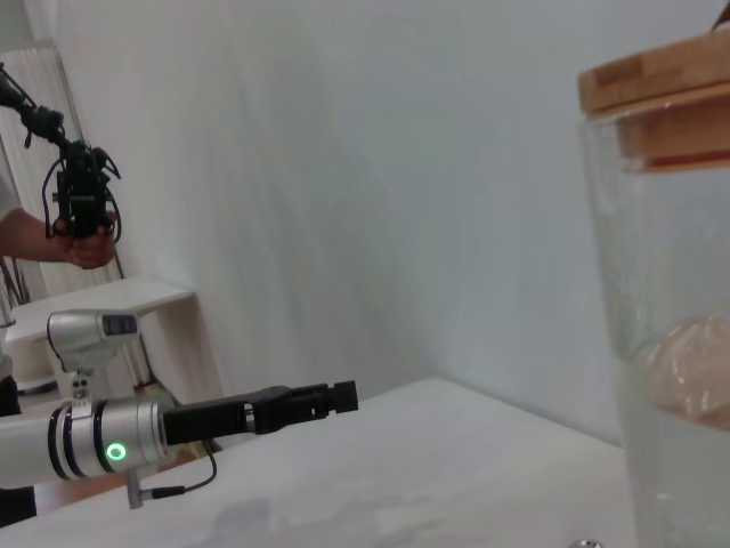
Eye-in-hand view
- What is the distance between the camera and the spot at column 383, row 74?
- Around 89.6cm.
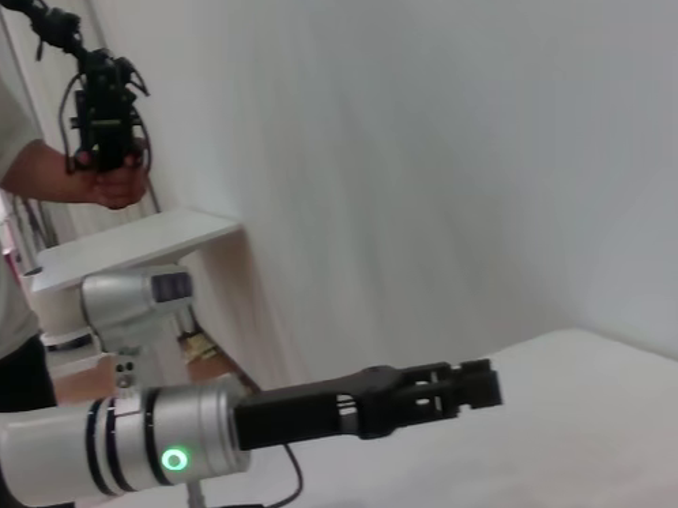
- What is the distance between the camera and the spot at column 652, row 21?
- Around 63.9cm.
